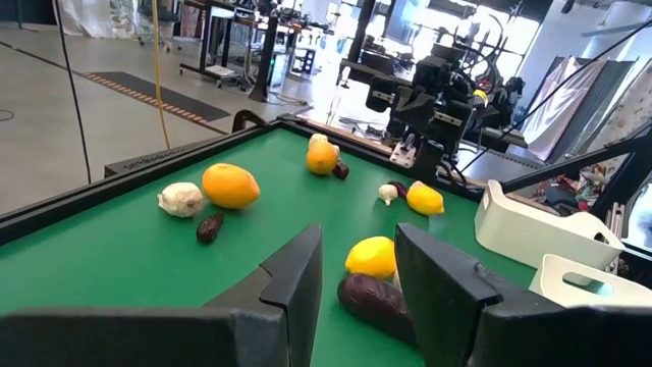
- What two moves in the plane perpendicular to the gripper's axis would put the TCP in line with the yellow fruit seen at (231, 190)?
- The gripper should go 135 millimeters to the left and 93 millimeters down.
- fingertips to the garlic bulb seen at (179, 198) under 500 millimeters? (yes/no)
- Yes
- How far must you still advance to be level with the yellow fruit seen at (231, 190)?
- Roughly 299 millimeters ahead of the tips.
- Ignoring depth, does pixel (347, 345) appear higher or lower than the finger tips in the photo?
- Pixel (347, 345) is lower in the photo.
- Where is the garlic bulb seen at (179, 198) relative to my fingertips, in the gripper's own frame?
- The TCP reaches the garlic bulb seen at (179, 198) after a tool-frame translation of 186 millimeters to the left, 89 millimeters down and 262 millimeters forward.
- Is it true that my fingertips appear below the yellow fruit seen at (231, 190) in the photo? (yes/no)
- Yes.
